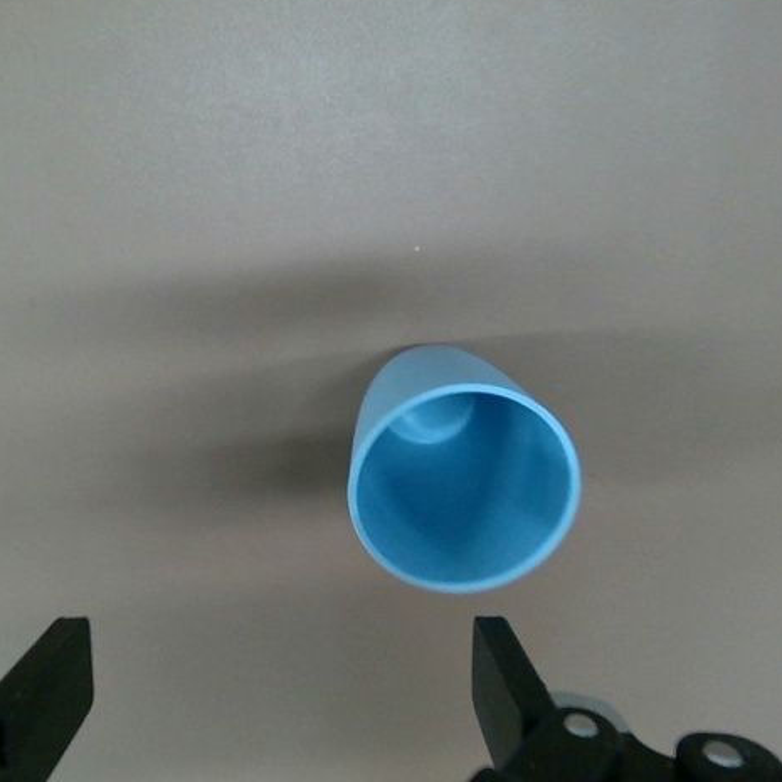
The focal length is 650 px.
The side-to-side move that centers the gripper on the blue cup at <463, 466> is 7.4 cm right.
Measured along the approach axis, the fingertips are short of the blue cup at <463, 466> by 14.1 cm.
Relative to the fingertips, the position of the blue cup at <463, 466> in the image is higher.
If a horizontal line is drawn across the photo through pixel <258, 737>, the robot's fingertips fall above it.
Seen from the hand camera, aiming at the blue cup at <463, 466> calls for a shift up.
